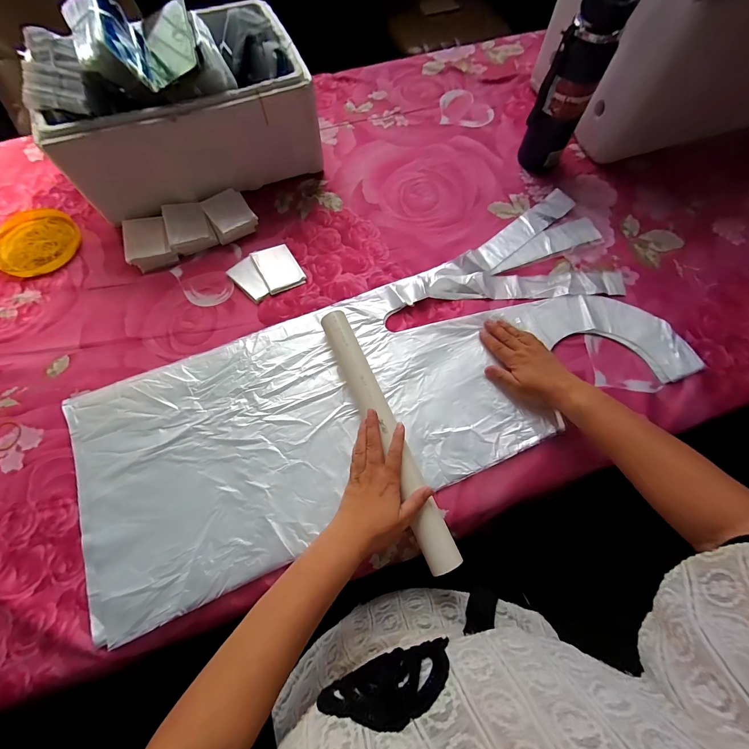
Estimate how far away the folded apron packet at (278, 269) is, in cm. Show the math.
Opposite edges: (268, 248), (289, 289)
Real size ~ 7.7 cm
Size in pixels = sqrt((289 - 268)**2 + (289 - 248)**2) = 46 px
Focal length ~ 330 px
Depth = focal length * real size / size in pixels = 330 * 7.7 / 46 = 55.2 cm
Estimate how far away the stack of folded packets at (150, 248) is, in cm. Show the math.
Opposite edges: (141, 218), (155, 270)
Real size ~ 9.1 cm
Size in pixels = sqrt((155 - 141)**2 + (270 - 218)**2) = 54 px
Depth = focal length * real size / size in pixels = 330 * 9.1 / 54 = 55.6 cm
